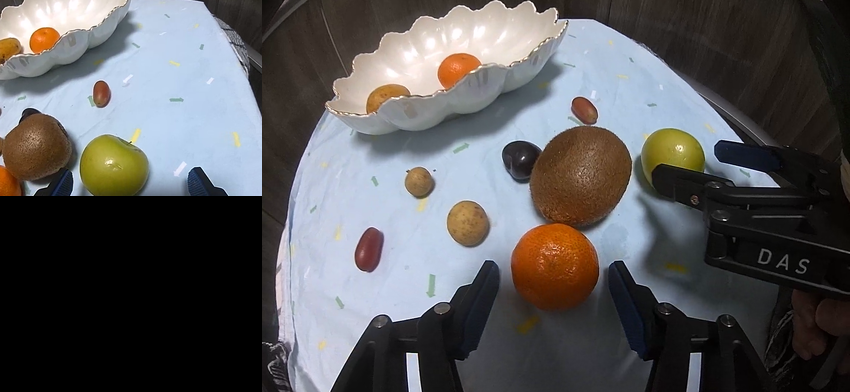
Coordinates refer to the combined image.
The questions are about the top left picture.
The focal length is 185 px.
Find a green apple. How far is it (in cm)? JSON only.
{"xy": [114, 167], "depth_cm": 10.8}
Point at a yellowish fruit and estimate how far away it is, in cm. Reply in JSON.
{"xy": [5, 51], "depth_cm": 21.7}
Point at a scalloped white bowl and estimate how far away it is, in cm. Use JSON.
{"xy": [97, 34], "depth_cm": 19.4}
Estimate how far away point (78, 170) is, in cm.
15.1
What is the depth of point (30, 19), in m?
0.306
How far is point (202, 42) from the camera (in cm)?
23.9
